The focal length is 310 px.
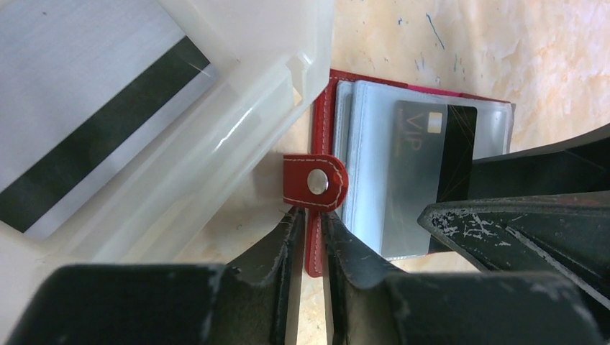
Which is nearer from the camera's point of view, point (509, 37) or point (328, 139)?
point (328, 139)

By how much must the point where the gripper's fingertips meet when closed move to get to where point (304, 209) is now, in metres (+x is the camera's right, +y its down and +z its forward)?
(-0.003, -0.002, -0.005)

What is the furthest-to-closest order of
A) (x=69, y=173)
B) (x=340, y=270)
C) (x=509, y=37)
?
(x=509, y=37) > (x=69, y=173) > (x=340, y=270)

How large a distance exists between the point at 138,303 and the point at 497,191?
0.638 ft

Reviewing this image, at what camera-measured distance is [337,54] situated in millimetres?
154

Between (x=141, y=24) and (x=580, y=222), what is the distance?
0.175 m

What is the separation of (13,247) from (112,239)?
0.055 m

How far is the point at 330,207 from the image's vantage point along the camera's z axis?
12.7cm

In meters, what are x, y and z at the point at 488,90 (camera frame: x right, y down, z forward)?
(0.127, -0.058, 0.218)

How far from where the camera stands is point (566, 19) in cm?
25.6

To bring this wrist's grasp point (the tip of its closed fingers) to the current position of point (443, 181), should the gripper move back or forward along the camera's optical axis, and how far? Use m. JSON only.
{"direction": "forward", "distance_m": 0.033}

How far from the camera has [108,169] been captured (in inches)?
4.34

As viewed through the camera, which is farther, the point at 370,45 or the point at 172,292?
the point at 370,45

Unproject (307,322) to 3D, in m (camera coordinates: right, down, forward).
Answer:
(-0.001, 0.082, 0.168)

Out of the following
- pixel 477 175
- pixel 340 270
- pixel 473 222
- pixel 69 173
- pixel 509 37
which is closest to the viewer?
pixel 340 270

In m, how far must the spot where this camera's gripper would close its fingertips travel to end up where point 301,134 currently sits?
0.038

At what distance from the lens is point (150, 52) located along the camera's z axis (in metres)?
0.112

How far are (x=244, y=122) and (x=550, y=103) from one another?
28.8cm

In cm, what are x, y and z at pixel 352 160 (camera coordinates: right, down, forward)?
(2.1, -0.6, 15.3)

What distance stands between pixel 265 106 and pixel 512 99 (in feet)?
0.728

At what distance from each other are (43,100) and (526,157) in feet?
0.707

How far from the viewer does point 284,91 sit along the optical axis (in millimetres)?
97

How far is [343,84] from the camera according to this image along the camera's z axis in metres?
0.149

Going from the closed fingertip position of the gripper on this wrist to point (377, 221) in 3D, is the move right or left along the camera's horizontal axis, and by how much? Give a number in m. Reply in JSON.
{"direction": "right", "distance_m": 0.036}

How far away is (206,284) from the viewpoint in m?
0.032

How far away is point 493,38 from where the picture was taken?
0.213 m

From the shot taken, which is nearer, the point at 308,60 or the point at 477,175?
the point at 308,60
